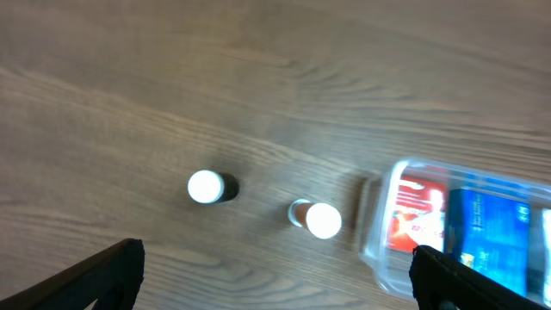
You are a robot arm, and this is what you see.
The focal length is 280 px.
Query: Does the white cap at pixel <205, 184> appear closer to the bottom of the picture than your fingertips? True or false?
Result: False.
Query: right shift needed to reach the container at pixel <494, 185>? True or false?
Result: true
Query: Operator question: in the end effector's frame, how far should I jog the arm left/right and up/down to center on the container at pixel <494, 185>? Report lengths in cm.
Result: Aligning the claw with the container at pixel <494, 185> in the tool frame takes 26.3 centimeters to the right and 10.7 centimeters down.
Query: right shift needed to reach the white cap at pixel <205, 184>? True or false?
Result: false
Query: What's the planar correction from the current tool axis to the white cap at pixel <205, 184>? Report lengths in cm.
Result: It's 6.2 centimeters to the left and 5.7 centimeters down.
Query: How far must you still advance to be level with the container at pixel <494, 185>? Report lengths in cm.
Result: 21.4 centimeters from the fingertips.
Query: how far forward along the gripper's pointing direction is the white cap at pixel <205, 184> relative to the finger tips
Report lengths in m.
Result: About 0.136 meters, forward only.
